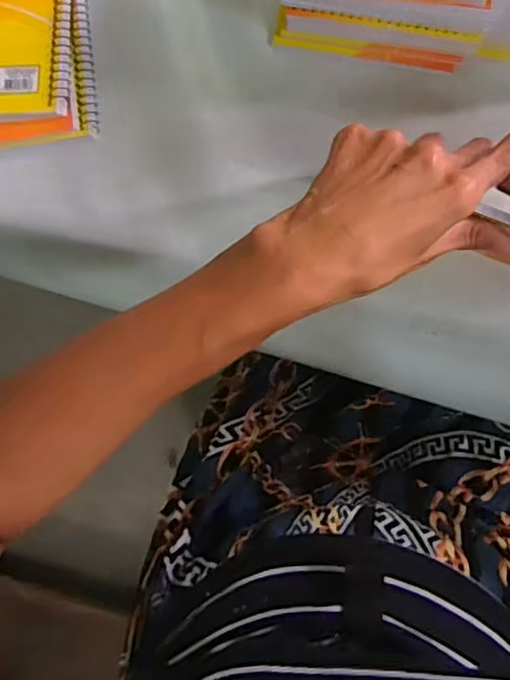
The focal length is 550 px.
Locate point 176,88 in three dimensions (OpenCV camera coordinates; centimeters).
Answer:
(-5.5, -17.9, 37.3)

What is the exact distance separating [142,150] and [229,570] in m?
0.286

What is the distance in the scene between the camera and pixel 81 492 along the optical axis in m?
1.349

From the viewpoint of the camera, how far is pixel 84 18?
0.379 meters

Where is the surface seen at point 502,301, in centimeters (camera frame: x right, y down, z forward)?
(16.5, -2.6, 34.8)

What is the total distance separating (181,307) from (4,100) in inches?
9.00

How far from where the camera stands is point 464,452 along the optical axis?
18.90 inches

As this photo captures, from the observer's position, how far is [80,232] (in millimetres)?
397

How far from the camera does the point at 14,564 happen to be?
4.231 ft

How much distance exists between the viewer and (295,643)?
379 millimetres

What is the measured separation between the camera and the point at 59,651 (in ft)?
4.493

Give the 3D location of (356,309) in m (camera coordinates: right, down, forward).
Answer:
(0.070, -0.024, 0.369)

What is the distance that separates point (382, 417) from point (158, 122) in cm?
31.1

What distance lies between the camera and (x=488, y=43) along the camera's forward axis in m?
0.317

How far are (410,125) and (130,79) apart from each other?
0.203 m

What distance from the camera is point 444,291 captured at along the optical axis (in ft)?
1.147

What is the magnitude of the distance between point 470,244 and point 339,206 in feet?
0.275
